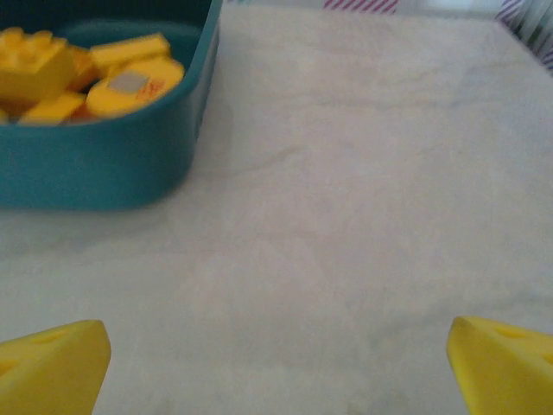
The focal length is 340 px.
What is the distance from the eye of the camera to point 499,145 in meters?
0.239

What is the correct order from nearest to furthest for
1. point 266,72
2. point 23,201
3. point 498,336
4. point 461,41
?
point 498,336, point 23,201, point 266,72, point 461,41

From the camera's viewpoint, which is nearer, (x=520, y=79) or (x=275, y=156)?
(x=275, y=156)

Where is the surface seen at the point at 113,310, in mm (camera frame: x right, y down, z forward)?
(-69, 44, 147)

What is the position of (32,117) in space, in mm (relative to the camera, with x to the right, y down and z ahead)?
(-126, -48, 176)

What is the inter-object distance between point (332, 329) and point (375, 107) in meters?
0.180

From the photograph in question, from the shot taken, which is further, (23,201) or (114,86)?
(114,86)

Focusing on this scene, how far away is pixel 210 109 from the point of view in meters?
0.245

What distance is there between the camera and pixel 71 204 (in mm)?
167

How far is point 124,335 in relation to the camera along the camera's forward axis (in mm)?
140

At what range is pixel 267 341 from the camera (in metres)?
0.142

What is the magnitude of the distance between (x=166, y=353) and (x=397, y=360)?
3.75 inches

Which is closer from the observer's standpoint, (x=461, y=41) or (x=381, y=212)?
(x=381, y=212)

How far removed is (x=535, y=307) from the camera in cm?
16.0

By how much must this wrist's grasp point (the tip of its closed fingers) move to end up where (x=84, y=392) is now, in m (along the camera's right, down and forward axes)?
(-0.048, 0.010, -0.010)

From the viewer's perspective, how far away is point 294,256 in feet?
0.558

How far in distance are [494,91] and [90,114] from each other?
312mm

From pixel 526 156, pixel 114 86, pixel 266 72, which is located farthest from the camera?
pixel 266 72

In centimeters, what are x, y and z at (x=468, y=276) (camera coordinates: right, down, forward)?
(9.8, 3.4, 16.8)

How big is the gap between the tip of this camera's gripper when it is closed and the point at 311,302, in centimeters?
6.5

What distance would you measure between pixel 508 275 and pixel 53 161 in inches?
8.59

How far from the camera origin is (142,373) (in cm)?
13.2

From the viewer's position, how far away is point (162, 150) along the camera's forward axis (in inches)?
6.05

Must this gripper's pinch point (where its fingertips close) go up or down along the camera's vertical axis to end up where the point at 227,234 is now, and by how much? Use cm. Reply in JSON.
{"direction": "up", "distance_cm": 2.2}

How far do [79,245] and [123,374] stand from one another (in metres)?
0.069

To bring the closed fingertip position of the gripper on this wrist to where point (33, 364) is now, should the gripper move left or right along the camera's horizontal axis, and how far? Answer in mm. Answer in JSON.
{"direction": "left", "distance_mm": 49}
